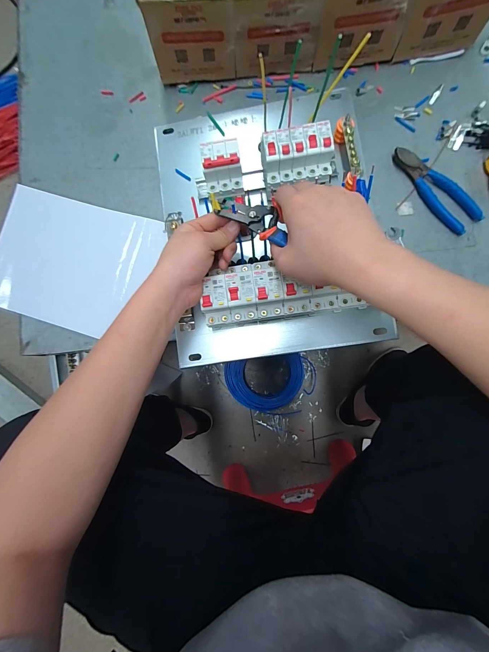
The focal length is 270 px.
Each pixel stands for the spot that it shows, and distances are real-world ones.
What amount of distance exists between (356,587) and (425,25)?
78.9 centimetres

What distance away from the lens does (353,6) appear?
1.299 ft

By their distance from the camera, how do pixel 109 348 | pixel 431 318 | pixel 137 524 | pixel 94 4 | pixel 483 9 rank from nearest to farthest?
pixel 431 318 < pixel 109 348 < pixel 137 524 < pixel 483 9 < pixel 94 4

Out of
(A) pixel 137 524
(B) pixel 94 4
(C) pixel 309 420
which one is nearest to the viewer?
(A) pixel 137 524

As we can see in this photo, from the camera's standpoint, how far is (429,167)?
1.435 ft

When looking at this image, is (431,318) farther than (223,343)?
No

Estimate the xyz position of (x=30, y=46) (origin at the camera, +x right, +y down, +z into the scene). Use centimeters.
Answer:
(-40.7, -52.9, 52.2)

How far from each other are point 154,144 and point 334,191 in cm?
36.3

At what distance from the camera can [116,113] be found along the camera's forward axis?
1.612 ft

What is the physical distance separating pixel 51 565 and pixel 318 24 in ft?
2.349

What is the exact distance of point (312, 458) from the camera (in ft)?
2.627

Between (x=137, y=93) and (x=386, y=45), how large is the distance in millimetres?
420

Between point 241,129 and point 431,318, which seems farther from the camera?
point 241,129

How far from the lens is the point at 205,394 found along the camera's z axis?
33.28 inches

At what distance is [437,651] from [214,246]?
43.5 centimetres

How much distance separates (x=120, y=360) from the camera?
26.9cm

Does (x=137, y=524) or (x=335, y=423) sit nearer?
(x=137, y=524)

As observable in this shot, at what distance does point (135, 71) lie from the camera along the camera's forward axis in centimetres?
50.1

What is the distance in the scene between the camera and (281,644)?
269 mm

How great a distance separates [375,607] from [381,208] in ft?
1.759

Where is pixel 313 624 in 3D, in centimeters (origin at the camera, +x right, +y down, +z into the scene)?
(7.6, 33.1, 29.3)

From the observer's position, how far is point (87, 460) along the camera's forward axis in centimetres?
23.8

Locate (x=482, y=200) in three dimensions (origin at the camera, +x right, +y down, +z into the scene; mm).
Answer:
(372, -195, 437)
